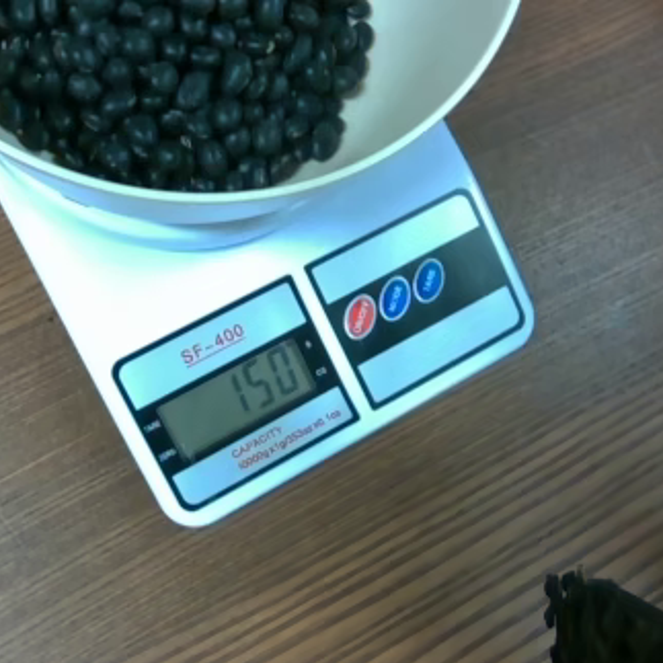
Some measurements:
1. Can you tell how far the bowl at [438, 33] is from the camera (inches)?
7.3in.
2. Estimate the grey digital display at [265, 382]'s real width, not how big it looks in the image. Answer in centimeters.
2.0cm.
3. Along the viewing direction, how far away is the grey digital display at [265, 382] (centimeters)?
22.5cm.
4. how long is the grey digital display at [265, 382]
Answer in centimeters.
5.2cm.
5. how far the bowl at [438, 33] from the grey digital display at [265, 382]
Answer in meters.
0.116m.
